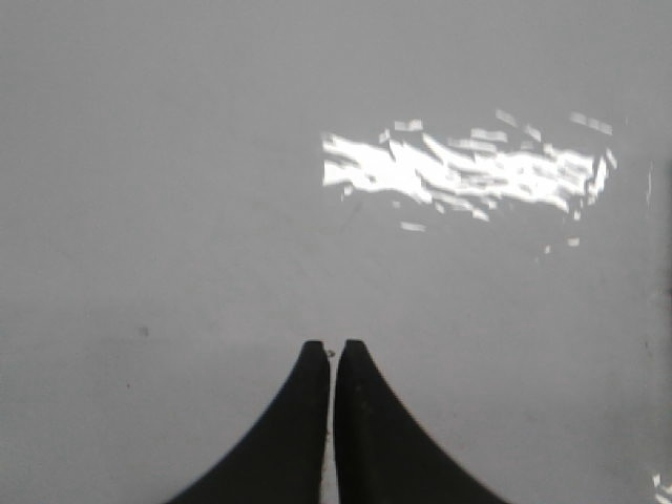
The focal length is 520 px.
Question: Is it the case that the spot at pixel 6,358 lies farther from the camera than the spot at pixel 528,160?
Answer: no

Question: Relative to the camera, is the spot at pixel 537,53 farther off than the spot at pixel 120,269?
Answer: yes

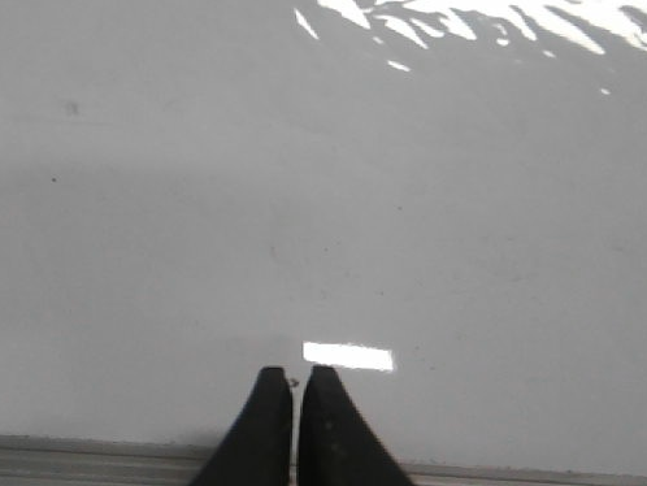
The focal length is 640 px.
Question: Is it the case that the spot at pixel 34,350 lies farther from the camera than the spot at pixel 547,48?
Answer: no

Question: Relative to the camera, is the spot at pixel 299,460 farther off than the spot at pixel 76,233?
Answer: no

